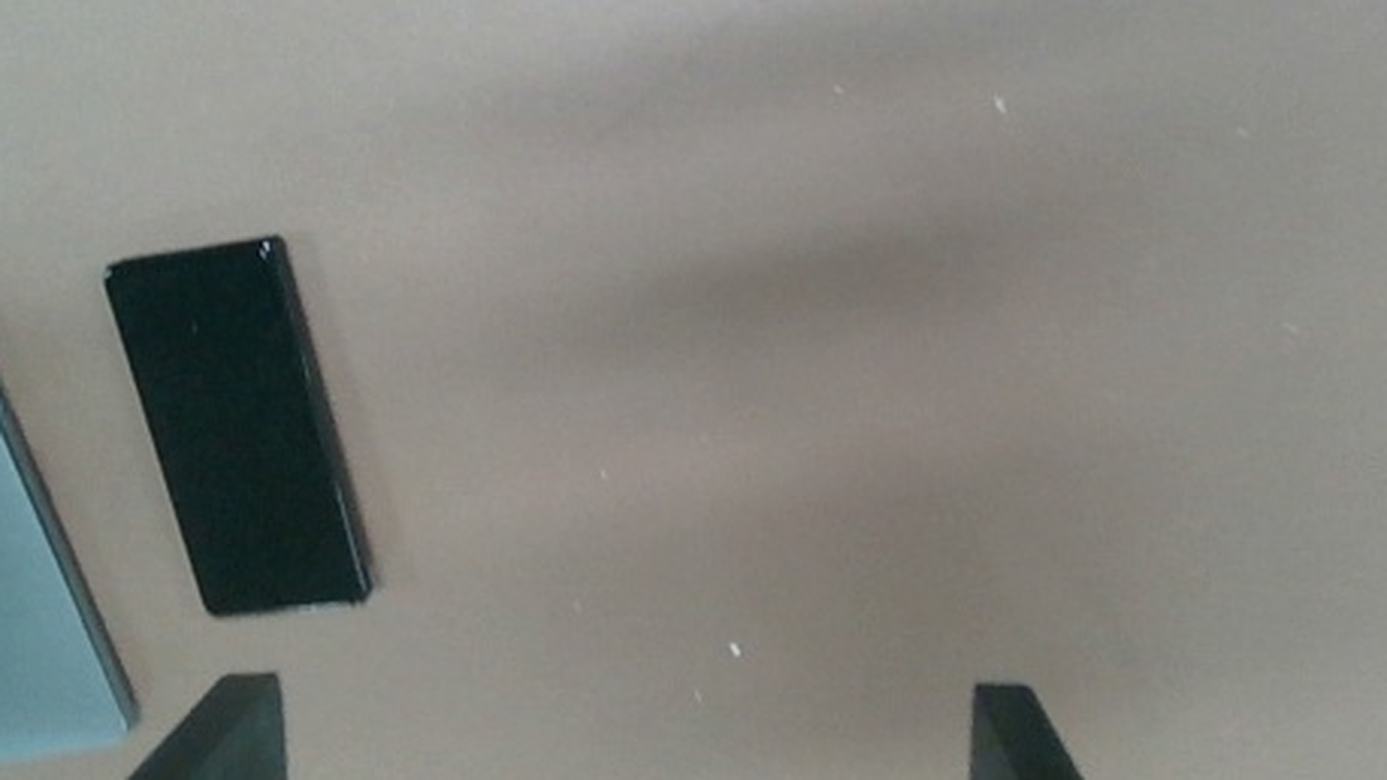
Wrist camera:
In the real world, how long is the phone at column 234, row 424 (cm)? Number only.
16

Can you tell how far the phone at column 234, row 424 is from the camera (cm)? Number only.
47

